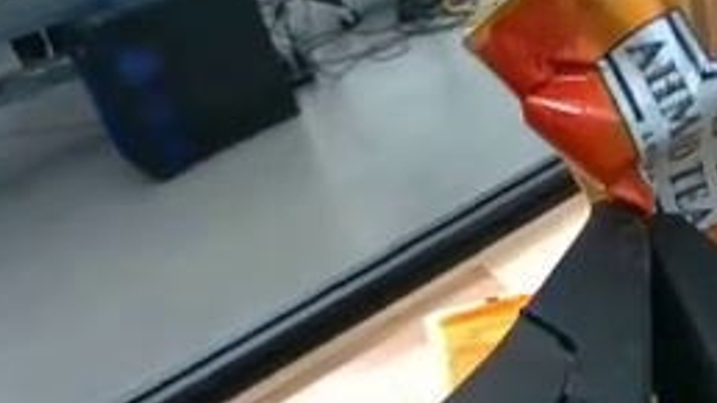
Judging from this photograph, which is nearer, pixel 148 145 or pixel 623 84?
pixel 623 84

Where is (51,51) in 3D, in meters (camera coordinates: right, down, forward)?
(-1.096, -0.563, 3.587)

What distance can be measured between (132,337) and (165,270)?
244 mm

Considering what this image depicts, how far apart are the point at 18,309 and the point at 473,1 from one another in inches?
68.57

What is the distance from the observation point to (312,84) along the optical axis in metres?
3.20

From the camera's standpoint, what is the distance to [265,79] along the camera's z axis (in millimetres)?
2957

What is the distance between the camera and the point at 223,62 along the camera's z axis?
288.8 centimetres

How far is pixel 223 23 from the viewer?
2.85 metres

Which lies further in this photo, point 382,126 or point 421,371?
point 382,126

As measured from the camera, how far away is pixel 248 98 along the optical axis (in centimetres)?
295.0

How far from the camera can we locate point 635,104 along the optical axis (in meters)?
0.11

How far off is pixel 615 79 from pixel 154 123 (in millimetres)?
2844

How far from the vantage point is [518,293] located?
18.09 inches

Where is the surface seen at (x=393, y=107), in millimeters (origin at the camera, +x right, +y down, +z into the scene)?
(112, -297, 2862)

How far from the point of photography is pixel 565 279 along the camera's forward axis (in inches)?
3.29

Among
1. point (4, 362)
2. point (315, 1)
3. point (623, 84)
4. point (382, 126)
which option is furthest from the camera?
point (315, 1)

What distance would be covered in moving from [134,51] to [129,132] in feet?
0.84
